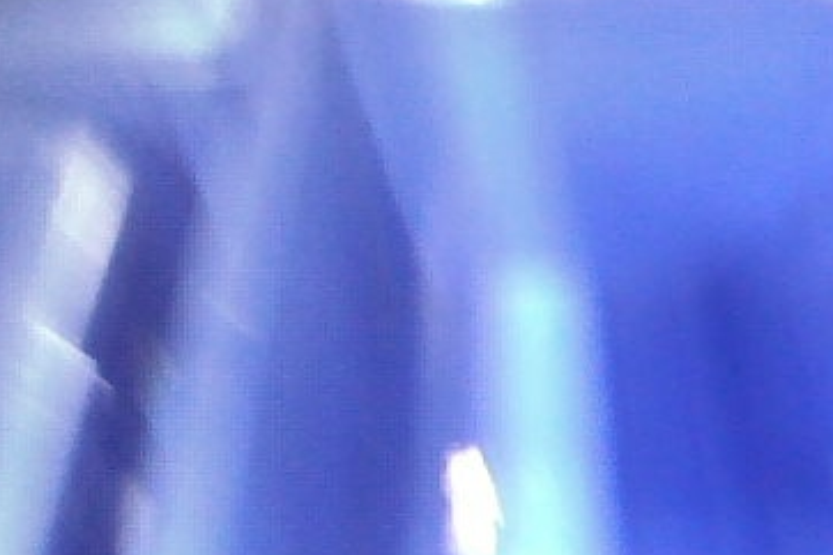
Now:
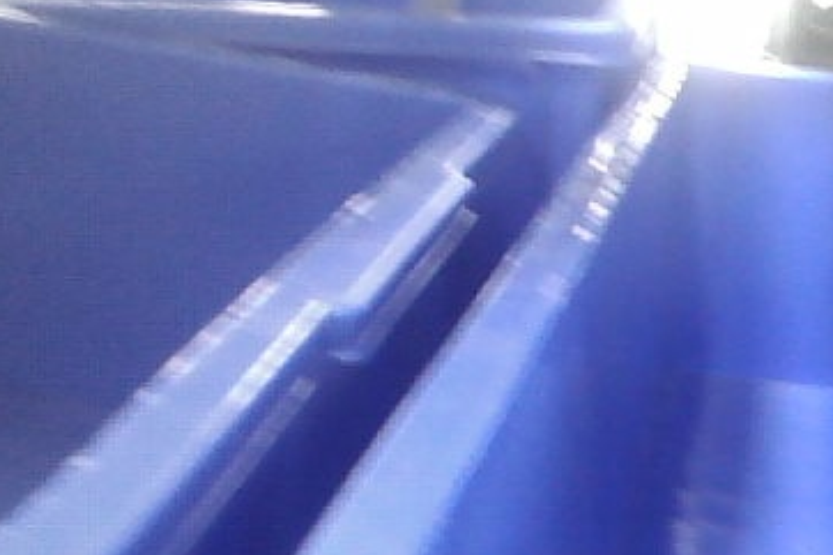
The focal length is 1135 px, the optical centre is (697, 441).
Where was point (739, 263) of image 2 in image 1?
[434, 182]
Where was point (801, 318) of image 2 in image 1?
[511, 227]
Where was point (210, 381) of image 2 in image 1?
out of view
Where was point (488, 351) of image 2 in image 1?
out of view
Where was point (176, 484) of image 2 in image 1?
out of view
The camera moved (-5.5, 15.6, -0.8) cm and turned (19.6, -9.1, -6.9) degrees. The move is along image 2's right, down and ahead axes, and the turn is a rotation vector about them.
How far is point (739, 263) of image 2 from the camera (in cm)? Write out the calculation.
In image 1: (434, 182)
Lens distortion: small
Without the rotation = (434, 182) rotated by (-19.6, 9.1, 6.9) degrees = (632, 559)
Shift in y = 559 - 263 = 296 px
Pixels from centre = 559 - 441 = 118 px
Depth = (focal length × move down - pixels from centre × move ahead) / shift = (1135 × 15.6 - 118 × (-0.8)) / 296 = (17706 - (-94.4)) / 296 = 17800.4 / 296 = 60.1 cm
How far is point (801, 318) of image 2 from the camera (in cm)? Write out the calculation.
In image 1: (511, 227)
Lens distortion: small
Without the rotation = (511, 227) rotated by (-19.6, 9.1, 6.9) degrees = (698, 610)
Shift in y = 610 - 318 = 292 px
Pixels from centre = 610 - 441 = 169 px
Depth = (focal length × move down - pixels from centre × move ahead) / shift = (1135 × 15.6 - 169 × (-0.8)) / 292 = (17706 - (-135.2)) / 292 = 17841.2 / 292 = 61.1 cm
